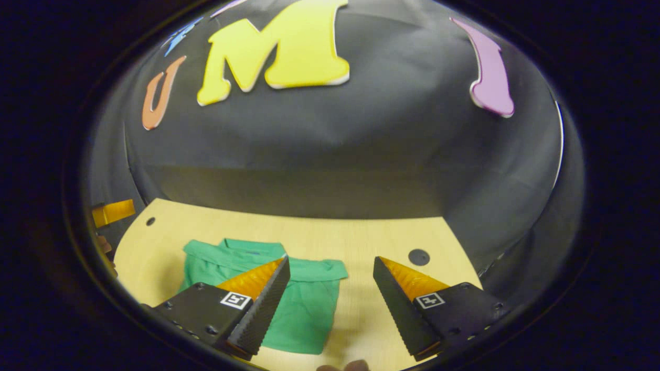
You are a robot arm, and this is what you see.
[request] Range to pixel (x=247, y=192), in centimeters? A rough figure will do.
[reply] approx. 37 centimeters
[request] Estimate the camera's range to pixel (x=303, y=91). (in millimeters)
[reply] approx. 233 millimeters
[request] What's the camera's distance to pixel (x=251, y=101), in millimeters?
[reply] approx. 247 millimeters
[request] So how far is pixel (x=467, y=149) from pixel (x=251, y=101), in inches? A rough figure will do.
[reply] approx. 17 inches
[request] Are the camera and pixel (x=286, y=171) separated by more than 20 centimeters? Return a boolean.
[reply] true
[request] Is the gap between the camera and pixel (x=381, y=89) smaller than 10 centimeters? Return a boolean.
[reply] false
